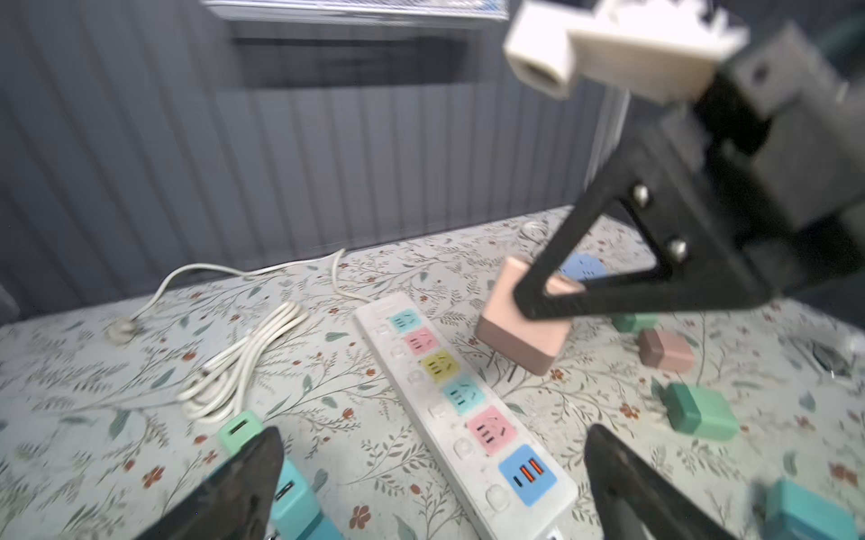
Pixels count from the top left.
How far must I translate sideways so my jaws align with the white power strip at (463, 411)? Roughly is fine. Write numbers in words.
Three centimetres to the right.
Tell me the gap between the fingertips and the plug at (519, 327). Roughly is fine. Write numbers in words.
Seven centimetres.
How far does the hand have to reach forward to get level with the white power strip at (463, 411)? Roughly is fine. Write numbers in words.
Fourteen centimetres.
